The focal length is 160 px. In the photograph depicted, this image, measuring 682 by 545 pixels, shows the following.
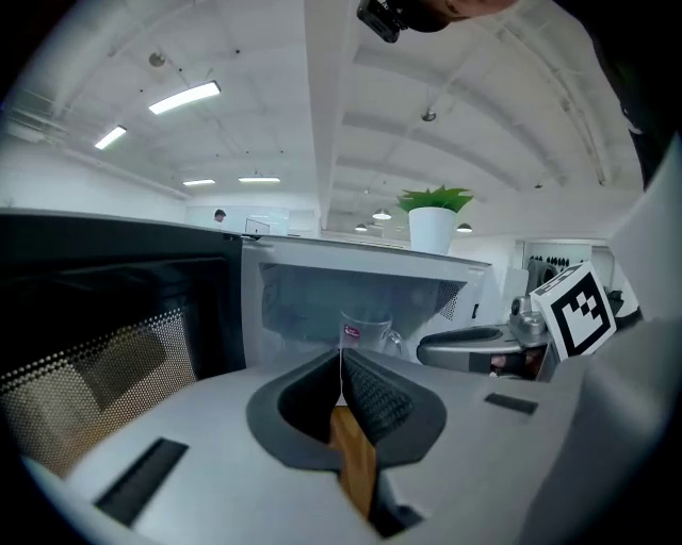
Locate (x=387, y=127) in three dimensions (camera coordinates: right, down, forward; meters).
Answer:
(0.991, -3.106, 2.704)

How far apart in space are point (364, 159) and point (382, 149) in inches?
24.72

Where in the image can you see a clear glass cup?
(369, 331)

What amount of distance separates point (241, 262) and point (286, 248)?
0.170ft

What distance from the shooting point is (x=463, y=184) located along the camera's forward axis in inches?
167.74

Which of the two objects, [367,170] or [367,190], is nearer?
[367,170]

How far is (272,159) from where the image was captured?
4.20m

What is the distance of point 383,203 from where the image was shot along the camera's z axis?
6.58 m

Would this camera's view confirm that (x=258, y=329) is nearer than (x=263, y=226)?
Yes

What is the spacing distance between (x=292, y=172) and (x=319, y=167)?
357.2cm

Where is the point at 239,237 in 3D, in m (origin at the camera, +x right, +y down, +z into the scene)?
(-0.106, -0.035, 0.150)

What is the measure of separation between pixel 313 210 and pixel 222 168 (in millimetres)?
3675

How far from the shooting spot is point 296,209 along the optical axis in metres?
5.78

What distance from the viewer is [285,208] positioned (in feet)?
18.60

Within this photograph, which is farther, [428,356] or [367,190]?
[367,190]

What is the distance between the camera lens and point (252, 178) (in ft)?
13.39

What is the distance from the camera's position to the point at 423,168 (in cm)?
397.7

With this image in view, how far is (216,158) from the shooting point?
3.70 metres
